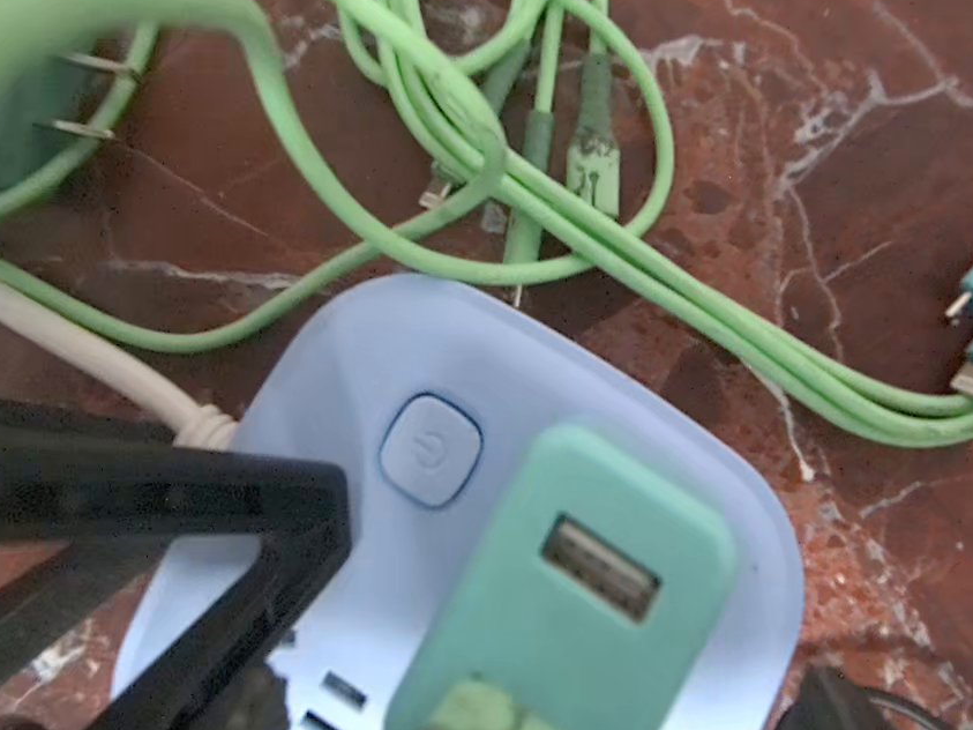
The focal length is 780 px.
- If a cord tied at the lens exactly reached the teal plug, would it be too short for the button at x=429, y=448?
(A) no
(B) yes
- (B)
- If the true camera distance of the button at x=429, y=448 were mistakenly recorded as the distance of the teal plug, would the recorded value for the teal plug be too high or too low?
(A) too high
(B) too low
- (A)
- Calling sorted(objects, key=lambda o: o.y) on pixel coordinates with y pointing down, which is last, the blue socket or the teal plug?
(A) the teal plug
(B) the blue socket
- (A)
